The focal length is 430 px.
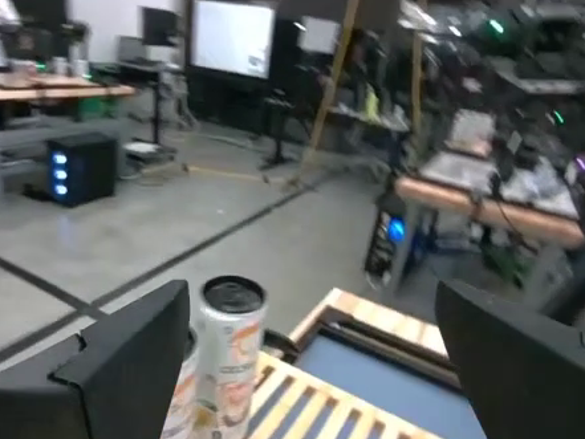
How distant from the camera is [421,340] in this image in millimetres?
867

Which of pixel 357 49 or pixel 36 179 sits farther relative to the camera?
pixel 357 49

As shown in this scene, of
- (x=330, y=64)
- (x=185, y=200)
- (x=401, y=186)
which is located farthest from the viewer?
(x=330, y=64)

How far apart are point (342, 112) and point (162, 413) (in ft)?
14.790

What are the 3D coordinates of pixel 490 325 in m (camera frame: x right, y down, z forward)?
(0.039, 0.021, 0.085)

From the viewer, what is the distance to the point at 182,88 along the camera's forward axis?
17.405 feet

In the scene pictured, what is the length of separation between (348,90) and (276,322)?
3.008m

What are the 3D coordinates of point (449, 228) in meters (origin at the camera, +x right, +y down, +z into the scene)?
(1.030, 0.062, 2.881)

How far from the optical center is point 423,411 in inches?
27.24

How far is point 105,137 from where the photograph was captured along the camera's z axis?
10.514ft

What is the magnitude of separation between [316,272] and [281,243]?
0.424 meters

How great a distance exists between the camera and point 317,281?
104.43 inches

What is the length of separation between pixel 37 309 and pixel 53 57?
6.865 feet

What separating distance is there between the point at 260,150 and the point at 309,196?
4.879 ft

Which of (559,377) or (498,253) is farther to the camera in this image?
(498,253)

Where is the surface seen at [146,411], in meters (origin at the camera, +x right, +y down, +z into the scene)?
(-0.028, 0.036, 0.079)

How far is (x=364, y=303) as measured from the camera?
3.213ft

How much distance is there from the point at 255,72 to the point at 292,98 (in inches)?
35.79

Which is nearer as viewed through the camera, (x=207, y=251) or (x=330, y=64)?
(x=207, y=251)

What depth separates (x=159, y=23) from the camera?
372.6 centimetres

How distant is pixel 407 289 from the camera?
2.319m

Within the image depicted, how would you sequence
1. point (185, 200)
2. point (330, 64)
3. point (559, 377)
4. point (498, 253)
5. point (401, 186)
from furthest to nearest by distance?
1. point (330, 64)
2. point (185, 200)
3. point (498, 253)
4. point (401, 186)
5. point (559, 377)

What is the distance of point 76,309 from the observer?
2.045 metres
